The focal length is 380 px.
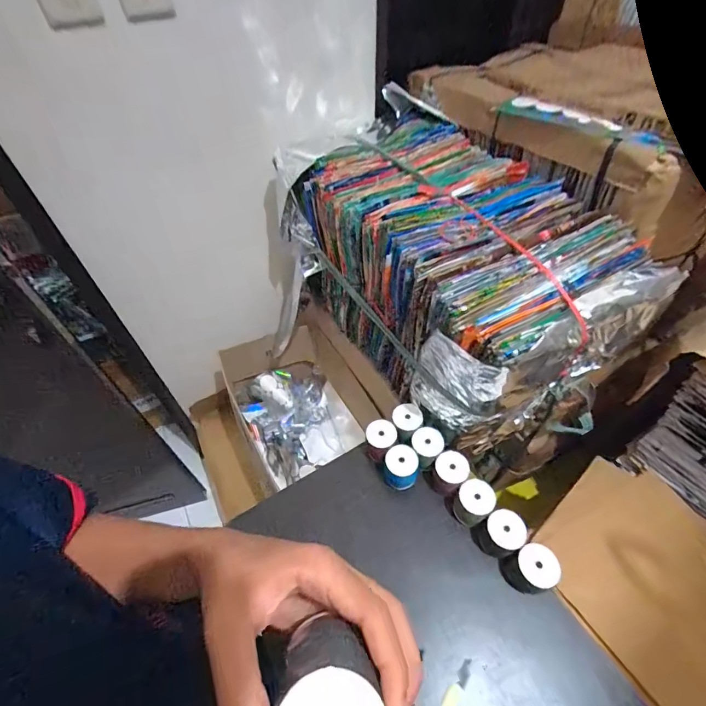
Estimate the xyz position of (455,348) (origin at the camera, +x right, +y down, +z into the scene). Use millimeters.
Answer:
(140, -6, 516)

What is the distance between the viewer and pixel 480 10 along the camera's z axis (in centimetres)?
93.0

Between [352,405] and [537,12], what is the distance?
1.19 metres

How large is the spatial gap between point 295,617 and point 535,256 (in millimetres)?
548

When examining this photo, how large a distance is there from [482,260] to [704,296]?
2.546 feet

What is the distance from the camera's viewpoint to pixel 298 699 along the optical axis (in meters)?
0.18

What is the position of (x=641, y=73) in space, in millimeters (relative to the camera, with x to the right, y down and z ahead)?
(575, -559, 756)

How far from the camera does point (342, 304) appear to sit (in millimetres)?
856

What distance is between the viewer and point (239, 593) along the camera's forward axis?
22.4cm

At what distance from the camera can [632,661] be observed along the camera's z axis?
608mm

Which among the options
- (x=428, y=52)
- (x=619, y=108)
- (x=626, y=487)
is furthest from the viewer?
(x=428, y=52)

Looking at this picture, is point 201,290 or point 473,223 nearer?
point 473,223

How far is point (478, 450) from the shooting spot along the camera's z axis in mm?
717

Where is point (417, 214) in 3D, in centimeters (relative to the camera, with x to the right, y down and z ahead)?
(10.4, -22.3, 60.7)

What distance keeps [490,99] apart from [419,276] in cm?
58.8

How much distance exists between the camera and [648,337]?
1026 mm

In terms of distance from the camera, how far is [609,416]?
3.968ft

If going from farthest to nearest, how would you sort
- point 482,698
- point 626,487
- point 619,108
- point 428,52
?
point 428,52 > point 626,487 > point 619,108 > point 482,698

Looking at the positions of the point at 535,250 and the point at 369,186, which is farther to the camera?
the point at 369,186

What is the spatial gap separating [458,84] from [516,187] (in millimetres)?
348

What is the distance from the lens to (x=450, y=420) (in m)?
0.67

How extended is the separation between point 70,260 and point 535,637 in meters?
1.25

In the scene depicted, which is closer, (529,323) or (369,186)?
(529,323)
